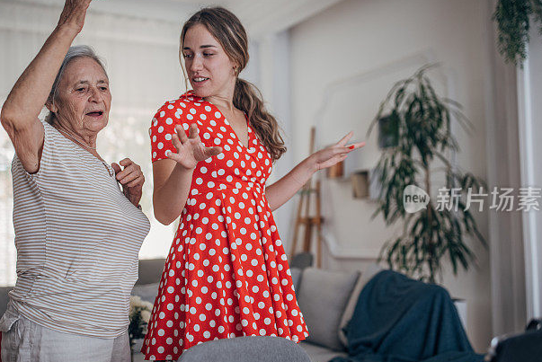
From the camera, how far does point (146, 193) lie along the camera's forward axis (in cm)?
528

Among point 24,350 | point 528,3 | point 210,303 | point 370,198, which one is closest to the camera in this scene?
point 24,350

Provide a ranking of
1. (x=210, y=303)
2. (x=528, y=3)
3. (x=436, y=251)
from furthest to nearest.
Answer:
1. (x=436, y=251)
2. (x=528, y=3)
3. (x=210, y=303)

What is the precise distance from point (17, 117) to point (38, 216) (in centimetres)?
22

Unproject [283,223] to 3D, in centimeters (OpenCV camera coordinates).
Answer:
(12, 42, 575)

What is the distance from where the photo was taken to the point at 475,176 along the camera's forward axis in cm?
384

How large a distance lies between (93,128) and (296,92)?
4719 mm

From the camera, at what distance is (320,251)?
5293 mm

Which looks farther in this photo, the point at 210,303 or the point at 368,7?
the point at 368,7

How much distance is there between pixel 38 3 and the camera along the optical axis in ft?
16.4

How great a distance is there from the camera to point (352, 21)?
5034mm

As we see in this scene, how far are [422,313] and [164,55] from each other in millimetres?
3701

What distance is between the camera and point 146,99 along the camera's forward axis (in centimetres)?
551

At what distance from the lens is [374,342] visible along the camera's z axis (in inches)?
125

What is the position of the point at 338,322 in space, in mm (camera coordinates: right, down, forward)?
(418, 884, 3578)

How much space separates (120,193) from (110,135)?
422 centimetres

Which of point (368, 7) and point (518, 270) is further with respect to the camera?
point (368, 7)

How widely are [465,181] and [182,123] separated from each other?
270 centimetres

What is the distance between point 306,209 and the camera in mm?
5334

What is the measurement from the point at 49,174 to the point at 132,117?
444 centimetres

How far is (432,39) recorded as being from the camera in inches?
166

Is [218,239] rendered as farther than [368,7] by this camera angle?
No

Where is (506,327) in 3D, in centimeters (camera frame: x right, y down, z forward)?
(137, 86, 340)
